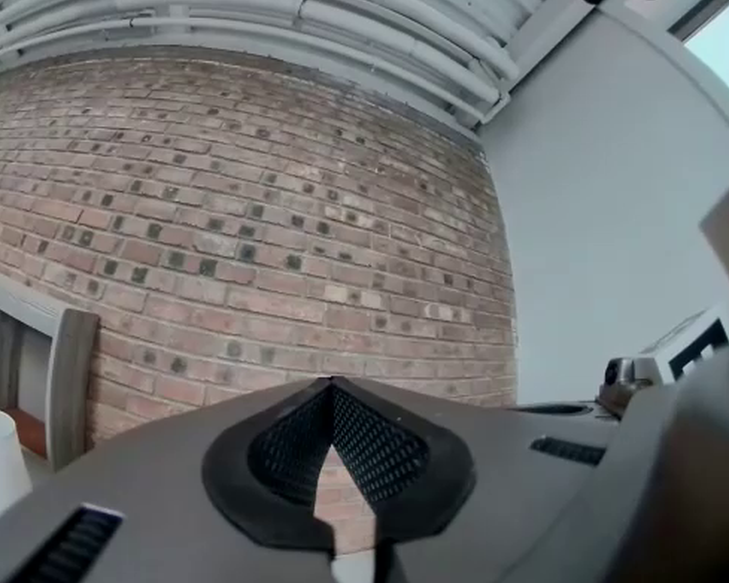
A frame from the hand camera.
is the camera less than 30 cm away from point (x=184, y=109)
No

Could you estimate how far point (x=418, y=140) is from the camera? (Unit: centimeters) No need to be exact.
89 cm

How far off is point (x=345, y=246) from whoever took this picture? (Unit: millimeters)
615 mm

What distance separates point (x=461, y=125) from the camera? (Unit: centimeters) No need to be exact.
114 cm

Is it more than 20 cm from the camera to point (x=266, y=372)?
Yes

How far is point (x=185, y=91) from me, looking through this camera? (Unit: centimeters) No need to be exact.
47 cm

